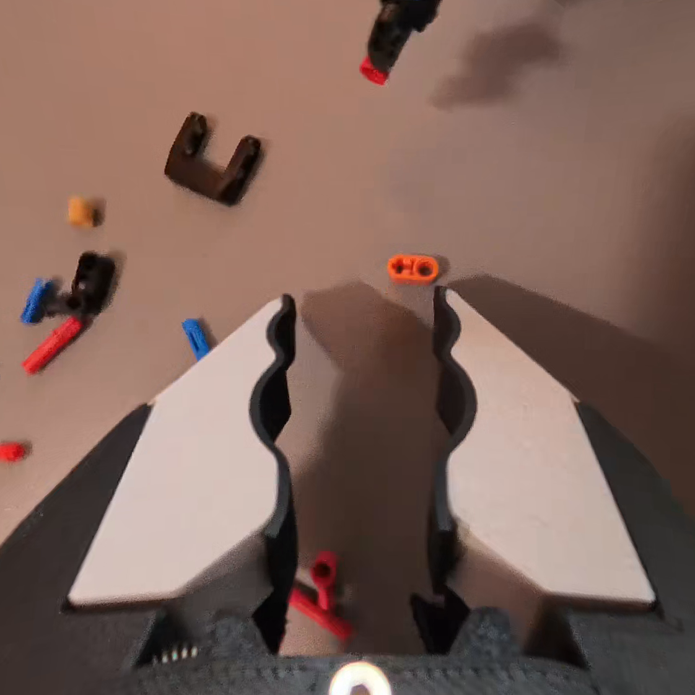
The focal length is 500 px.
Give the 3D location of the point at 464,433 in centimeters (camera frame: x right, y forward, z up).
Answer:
(2.1, 8.7, -1.5)

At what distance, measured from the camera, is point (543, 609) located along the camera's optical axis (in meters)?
0.060

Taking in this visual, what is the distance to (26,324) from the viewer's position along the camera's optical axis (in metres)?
0.171

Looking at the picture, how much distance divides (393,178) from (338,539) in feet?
0.379

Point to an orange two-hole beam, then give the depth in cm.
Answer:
(412, 268), 15.3 cm

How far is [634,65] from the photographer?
6.13 inches

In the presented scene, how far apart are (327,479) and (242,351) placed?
0.210 feet

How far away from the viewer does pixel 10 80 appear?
18.1cm

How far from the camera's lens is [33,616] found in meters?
0.061

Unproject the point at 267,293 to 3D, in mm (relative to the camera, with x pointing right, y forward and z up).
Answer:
(-26, 163, 17)

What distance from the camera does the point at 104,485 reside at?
0.255 ft

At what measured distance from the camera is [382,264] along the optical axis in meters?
0.160

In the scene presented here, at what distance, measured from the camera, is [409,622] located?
148mm
